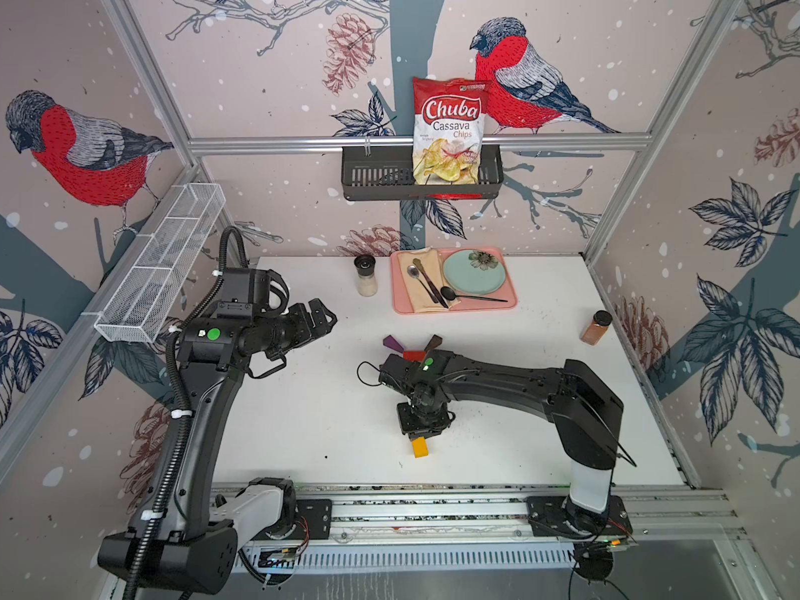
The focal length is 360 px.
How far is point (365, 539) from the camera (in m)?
0.73
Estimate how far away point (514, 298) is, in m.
1.11
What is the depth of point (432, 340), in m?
0.99
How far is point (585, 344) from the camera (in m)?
1.01
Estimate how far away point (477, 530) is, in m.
0.73
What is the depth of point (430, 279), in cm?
116.1
